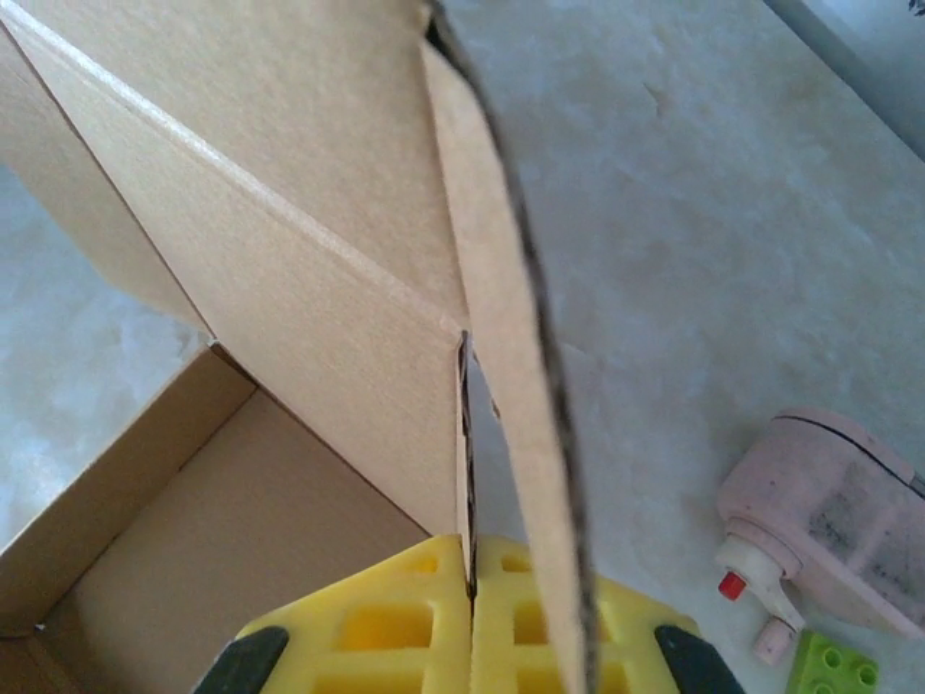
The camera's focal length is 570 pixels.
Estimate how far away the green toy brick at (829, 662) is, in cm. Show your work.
Real span ≈ 3.5 cm
Endpoints: (794, 662), (876, 662)
Apparent span = 876 - 794 = 82 px
Distance from the camera = focal length · real span / apparent span = 570 · 3.5 / 82 = 24.3 cm
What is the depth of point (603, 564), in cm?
27.7
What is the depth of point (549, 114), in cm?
35.2
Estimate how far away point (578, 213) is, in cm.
33.3
